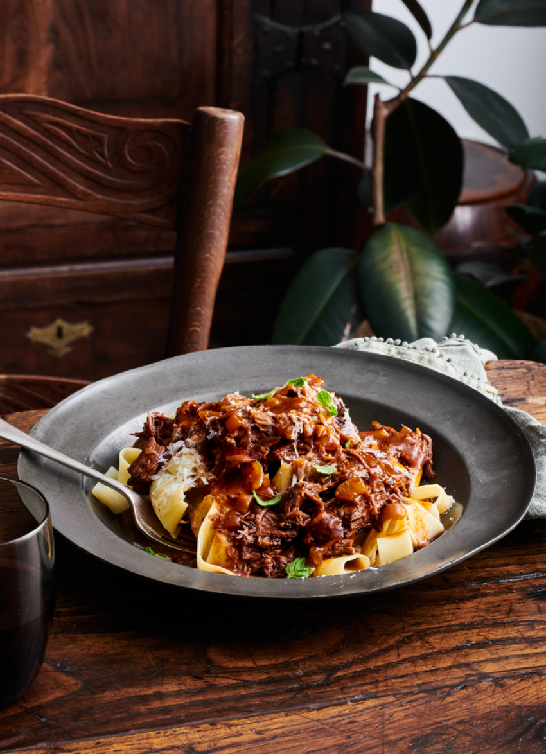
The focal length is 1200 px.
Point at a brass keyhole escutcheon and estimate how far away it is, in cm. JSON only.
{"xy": [59, 336], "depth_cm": 157.9}
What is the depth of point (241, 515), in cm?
78.0
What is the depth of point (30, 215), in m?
1.498
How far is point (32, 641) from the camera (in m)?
0.686
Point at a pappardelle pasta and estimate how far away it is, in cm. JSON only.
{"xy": [282, 482], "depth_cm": 79.5}
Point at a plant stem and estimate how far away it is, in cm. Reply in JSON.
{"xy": [378, 160], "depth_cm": 140.0}
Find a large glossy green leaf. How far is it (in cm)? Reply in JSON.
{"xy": [422, 163], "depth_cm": 142.1}
